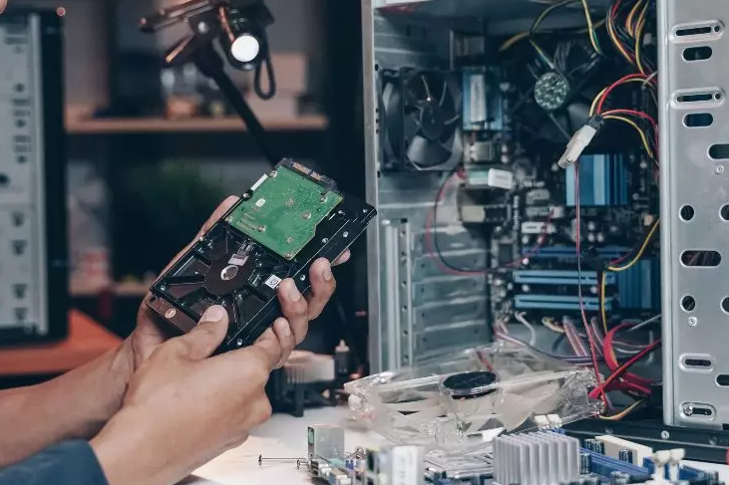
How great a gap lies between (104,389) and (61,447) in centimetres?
33

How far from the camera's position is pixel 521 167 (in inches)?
54.7

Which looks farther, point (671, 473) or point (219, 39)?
point (219, 39)

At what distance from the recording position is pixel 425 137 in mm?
1361

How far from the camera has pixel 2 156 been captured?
2055 mm

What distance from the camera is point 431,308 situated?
1370mm

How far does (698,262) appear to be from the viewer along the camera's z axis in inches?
43.1

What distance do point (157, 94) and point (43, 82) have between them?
1.48 metres

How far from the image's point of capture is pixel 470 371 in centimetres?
118

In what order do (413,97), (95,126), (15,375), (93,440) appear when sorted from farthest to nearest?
1. (95,126)
2. (15,375)
3. (413,97)
4. (93,440)

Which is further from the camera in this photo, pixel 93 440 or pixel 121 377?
pixel 121 377

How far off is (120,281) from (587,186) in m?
2.42

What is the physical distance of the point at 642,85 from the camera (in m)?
1.24

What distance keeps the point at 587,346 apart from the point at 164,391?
58 centimetres

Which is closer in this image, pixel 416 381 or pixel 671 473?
pixel 671 473

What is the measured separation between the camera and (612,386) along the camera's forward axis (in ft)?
4.07

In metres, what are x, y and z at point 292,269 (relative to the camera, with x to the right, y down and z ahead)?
(-0.07, 0.03, 1.08)

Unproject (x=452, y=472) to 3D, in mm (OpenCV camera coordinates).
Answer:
(72, 188, 956)

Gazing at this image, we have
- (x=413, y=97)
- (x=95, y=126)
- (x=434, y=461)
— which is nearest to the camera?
(x=434, y=461)

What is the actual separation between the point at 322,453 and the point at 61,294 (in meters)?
1.22

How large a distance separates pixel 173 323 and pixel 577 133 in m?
0.46

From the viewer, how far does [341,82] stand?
10.6 feet

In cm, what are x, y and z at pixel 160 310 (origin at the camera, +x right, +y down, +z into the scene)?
(-20, 7, 112)
